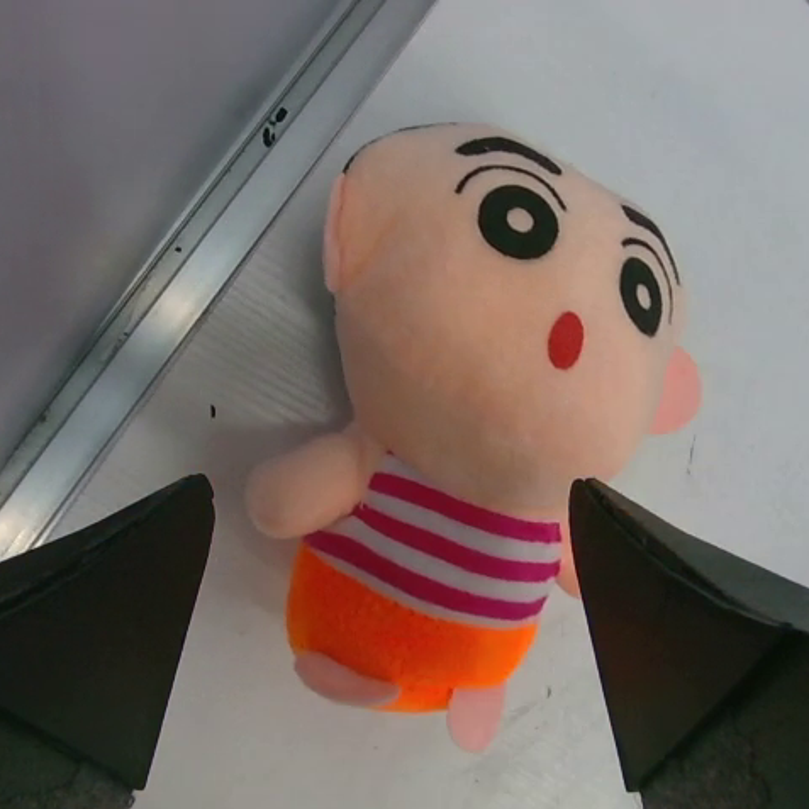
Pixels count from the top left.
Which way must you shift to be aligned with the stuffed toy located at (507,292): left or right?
Right.
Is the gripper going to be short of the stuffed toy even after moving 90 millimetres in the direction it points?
No.
